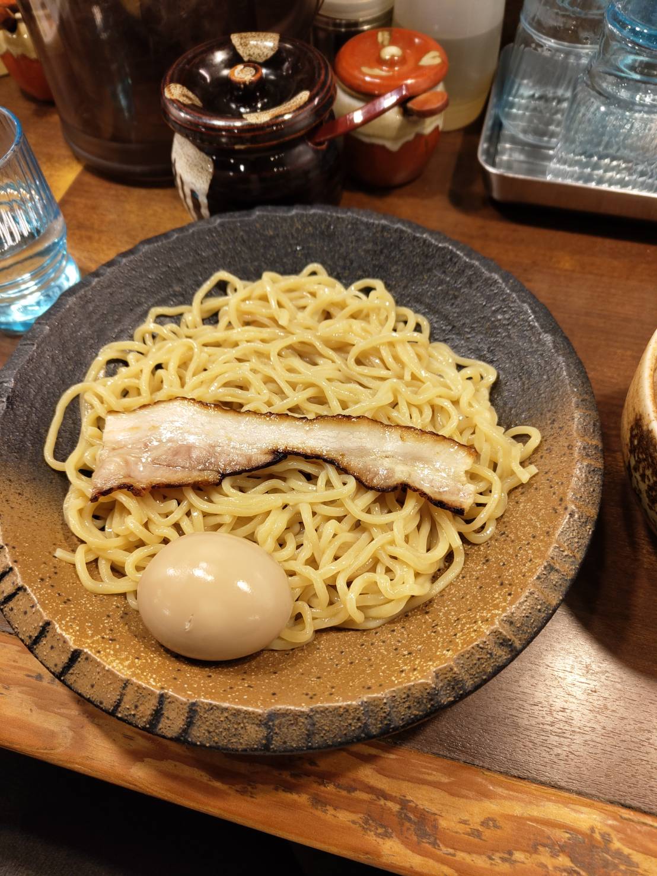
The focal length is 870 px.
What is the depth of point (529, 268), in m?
0.471
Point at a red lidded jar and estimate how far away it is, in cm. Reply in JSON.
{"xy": [402, 122], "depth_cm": 47.5}
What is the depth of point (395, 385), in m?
0.388
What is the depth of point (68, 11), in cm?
43.8
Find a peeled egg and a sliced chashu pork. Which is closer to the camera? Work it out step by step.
Peeled egg: at (214, 596), depth ≈ 31.2 cm
Sliced chashu pork: at (267, 443), depth ≈ 36.1 cm
Depths: 31.2 < 36.1
Answer: peeled egg
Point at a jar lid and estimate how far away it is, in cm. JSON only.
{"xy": [247, 90], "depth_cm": 42.8}
